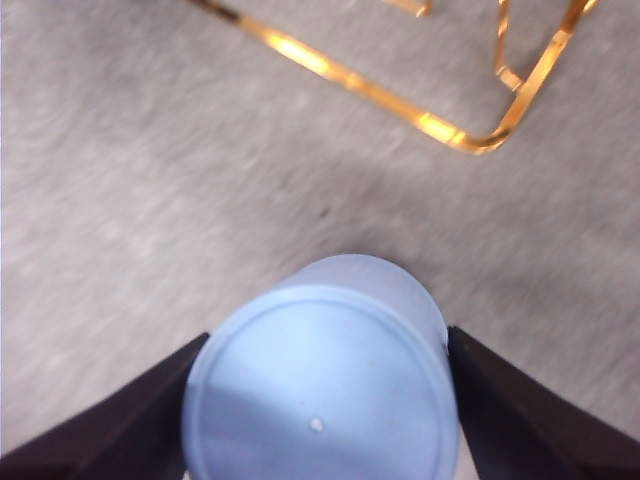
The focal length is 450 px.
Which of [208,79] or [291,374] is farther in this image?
[208,79]

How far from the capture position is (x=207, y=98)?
0.223m

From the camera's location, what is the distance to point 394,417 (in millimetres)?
89

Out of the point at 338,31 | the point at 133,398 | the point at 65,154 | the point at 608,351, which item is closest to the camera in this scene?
the point at 133,398

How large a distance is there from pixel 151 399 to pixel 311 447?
33mm

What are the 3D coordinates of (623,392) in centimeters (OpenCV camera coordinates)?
(11.6, 6.0, 17.8)

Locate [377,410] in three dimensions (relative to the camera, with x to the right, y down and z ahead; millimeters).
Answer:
(10, 34, 89)

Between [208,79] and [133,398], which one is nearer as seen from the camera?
[133,398]

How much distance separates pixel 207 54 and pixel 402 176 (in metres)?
0.115

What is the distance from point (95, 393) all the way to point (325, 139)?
168 mm

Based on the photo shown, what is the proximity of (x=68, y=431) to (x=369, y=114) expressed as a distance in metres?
0.170

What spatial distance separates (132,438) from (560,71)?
20.2cm

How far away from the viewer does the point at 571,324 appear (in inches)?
7.22

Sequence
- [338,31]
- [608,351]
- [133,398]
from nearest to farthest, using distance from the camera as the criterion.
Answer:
[133,398]
[608,351]
[338,31]

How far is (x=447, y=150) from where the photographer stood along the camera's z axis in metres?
0.198

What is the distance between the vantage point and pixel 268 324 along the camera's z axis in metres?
0.095

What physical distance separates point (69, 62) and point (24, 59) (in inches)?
1.17

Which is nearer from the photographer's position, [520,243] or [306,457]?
[306,457]

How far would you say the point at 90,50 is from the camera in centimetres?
23.9

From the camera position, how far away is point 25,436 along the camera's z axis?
0.231m

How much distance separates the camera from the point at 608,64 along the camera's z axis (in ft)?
0.614

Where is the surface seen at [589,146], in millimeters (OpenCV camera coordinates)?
(107, -38, 187)

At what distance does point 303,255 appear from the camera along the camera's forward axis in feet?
0.683
